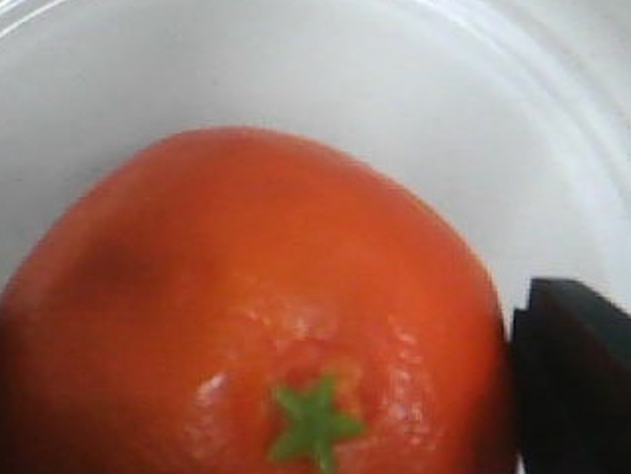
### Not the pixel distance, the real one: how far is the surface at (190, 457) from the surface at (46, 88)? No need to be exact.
Best guess: 11 centimeters.

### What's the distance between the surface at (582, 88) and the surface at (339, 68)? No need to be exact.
~5 centimeters

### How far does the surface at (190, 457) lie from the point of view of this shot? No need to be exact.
9 centimeters.

